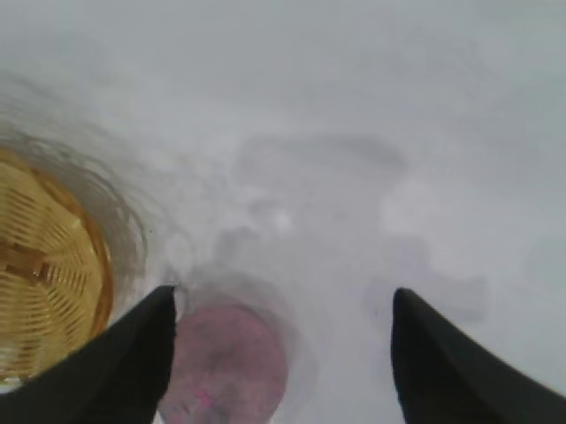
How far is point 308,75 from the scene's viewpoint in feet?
0.75

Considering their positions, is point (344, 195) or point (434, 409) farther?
point (344, 195)

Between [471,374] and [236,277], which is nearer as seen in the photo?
[471,374]

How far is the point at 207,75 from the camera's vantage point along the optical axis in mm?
234

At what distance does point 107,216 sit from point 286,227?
0.09 metres

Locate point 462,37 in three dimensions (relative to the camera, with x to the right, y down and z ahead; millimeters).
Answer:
(87, -81, 224)

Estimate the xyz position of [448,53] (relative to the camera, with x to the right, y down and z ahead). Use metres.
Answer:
(0.080, -0.073, 0.224)

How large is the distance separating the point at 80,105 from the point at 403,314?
20.3cm

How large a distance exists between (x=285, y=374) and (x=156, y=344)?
12.0cm

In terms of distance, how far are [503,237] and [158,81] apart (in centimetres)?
18.9

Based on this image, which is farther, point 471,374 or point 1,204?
point 1,204

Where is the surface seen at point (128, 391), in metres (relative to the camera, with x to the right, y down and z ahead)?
(-0.031, 0.037, 0.089)

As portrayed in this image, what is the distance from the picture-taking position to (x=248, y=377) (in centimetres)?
19.1

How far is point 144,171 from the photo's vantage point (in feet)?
0.77

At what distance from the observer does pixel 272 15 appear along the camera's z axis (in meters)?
0.23

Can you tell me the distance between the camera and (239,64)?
23.3 centimetres

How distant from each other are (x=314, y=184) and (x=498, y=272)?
3.88 inches

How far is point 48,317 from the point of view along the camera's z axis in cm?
22.8

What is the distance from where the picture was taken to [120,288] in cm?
23.5

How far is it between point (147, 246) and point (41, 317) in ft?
0.20

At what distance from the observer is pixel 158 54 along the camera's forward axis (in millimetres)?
236
